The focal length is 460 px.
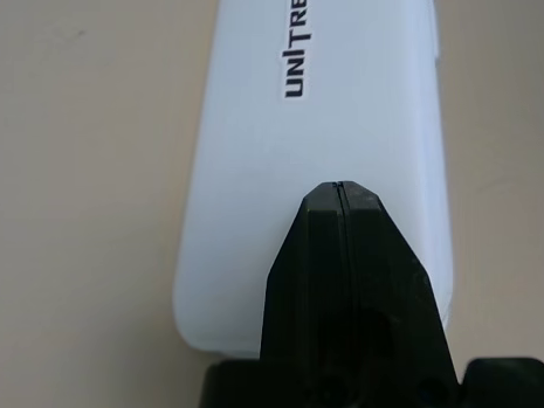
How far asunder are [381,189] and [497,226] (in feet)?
0.237

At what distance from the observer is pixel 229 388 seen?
6.3cm

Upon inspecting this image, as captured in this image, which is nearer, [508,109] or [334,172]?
[334,172]

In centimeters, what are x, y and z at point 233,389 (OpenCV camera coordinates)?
(-0.5, 2.4, 6.3)

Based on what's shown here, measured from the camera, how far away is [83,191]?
202 mm

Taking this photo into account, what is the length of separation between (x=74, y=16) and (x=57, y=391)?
183mm

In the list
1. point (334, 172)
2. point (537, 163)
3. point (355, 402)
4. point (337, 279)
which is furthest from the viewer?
point (537, 163)

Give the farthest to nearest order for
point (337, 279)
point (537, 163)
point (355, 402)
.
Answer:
point (537, 163), point (337, 279), point (355, 402)

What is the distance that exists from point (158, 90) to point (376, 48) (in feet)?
0.373

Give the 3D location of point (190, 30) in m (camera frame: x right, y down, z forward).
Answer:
(-0.041, -0.088, 0.233)

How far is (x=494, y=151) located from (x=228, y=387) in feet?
0.546

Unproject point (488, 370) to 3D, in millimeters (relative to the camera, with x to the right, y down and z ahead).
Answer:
(30, 23, 63)

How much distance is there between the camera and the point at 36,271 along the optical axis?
190 millimetres

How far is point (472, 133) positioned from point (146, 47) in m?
0.161

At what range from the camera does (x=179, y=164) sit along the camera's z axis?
203 mm

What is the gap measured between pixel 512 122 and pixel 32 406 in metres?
0.218

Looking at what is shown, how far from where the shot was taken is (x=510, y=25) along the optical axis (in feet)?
0.699

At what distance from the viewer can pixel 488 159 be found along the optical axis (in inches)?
7.36

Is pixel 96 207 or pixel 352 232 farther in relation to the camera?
pixel 96 207

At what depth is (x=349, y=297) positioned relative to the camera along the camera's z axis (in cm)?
7.9

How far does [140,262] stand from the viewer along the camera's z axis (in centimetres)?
18.7

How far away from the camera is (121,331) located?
177 mm

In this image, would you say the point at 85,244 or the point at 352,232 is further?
the point at 85,244
